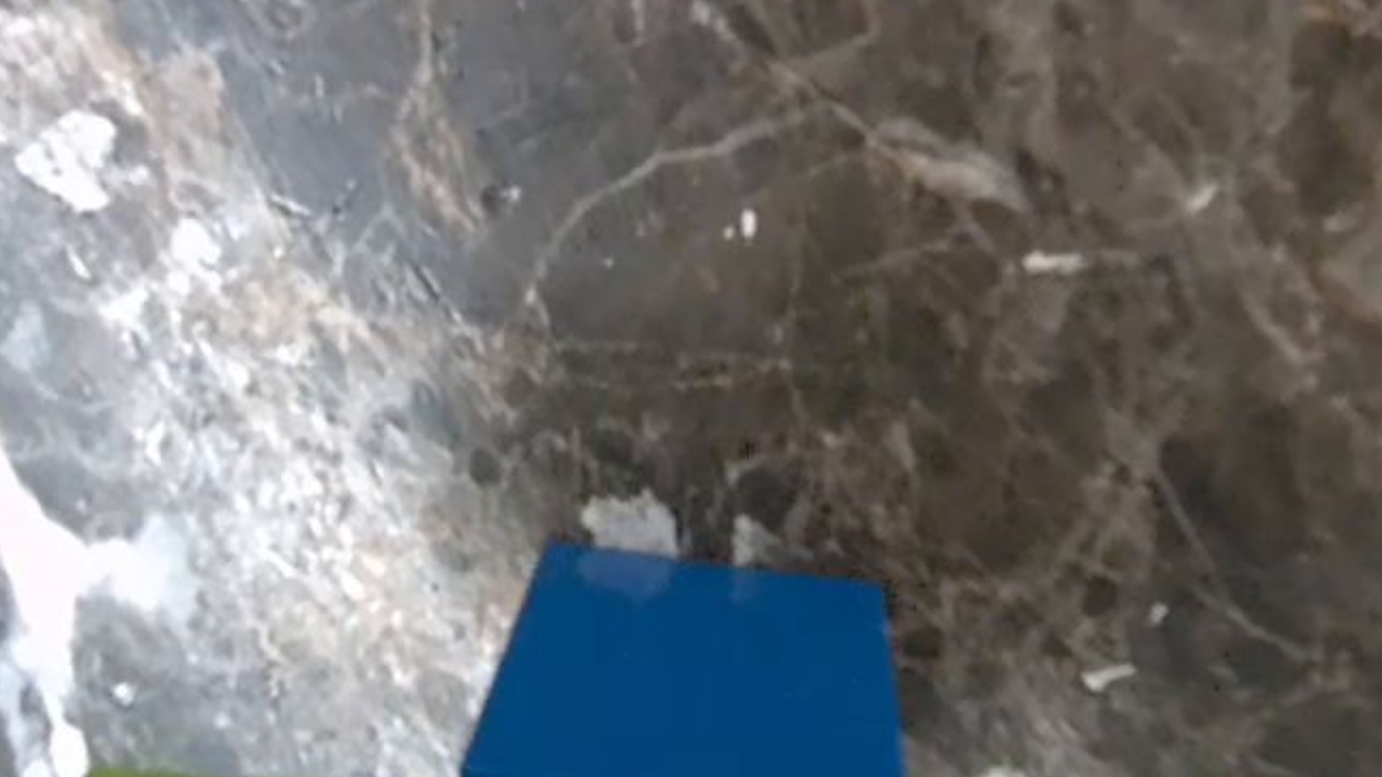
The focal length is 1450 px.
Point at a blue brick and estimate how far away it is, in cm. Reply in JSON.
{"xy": [689, 685], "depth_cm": 11.7}
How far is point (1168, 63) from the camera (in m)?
0.12
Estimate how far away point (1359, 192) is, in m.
0.12
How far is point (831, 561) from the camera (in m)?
0.14
